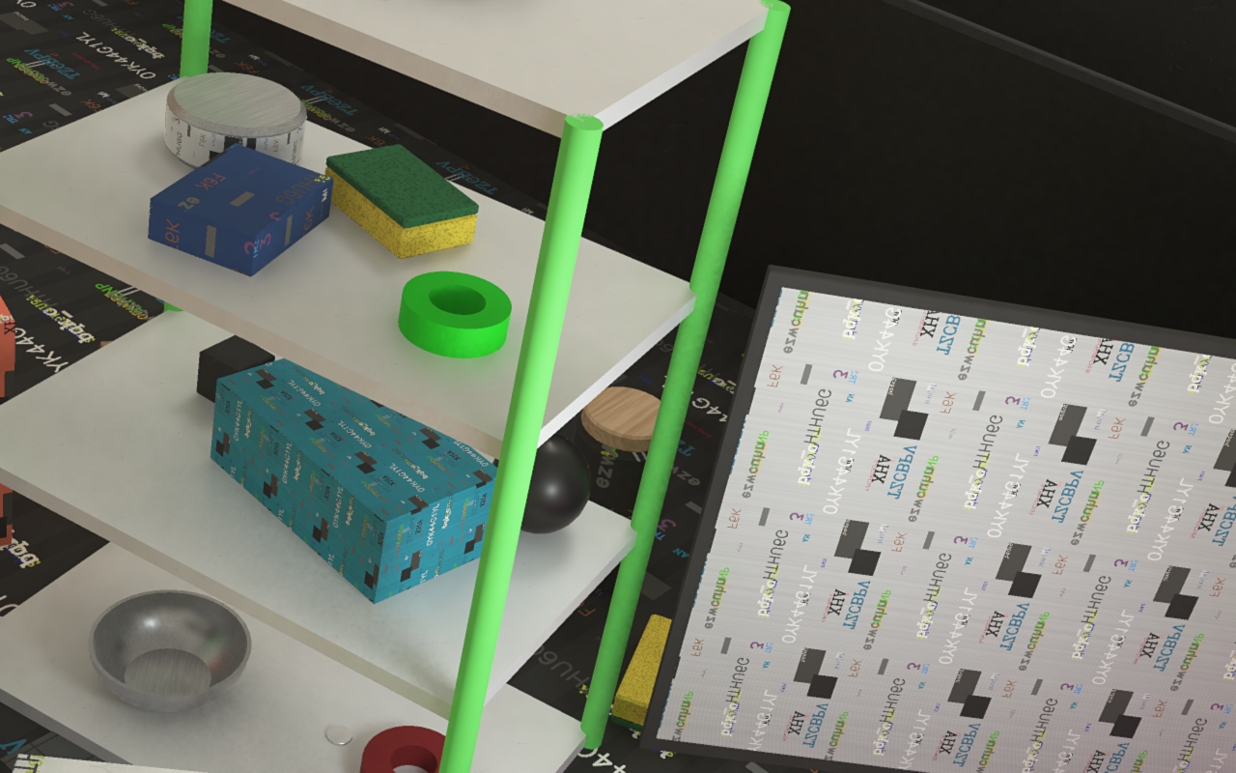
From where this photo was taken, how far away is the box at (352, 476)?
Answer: Roughly 107.6 centimeters
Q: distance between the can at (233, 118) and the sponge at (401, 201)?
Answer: Roughly 12.2 centimeters
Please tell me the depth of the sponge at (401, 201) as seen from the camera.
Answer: Roughly 106.0 centimeters
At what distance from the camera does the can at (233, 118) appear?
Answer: Roughly 109.1 centimeters
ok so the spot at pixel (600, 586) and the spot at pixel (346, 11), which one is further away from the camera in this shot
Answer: The spot at pixel (600, 586)
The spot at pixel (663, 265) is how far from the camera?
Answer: Roughly 191.4 centimeters
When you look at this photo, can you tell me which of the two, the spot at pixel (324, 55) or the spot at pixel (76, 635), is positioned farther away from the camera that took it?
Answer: The spot at pixel (324, 55)
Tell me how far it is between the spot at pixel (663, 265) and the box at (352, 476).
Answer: Roughly 88.2 centimeters
